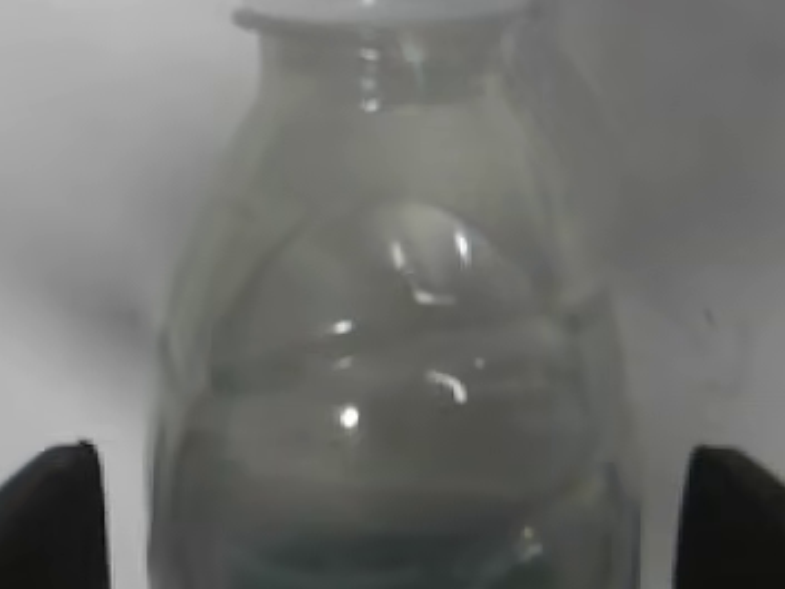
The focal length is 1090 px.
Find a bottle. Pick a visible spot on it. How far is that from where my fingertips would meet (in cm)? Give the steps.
Where the fingertips would meet: pixel (390, 557), depth ≈ 12.0 cm
Bottle: pixel (396, 405), depth ≈ 15.3 cm
Ahead = object depth − fingertip depth = 15.3 − 12.0 = 3.3 cm
Right of the fingertips ≈ 0.2 cm
Down from the fingertips ≈ -1.1 cm
Straight-line distance = √(ahead² + right² + down²) = √(3.3² + 0.2² + (-1.1)²) = 3.5 cm
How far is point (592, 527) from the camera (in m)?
0.162
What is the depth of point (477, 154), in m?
0.150
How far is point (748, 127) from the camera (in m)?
0.148
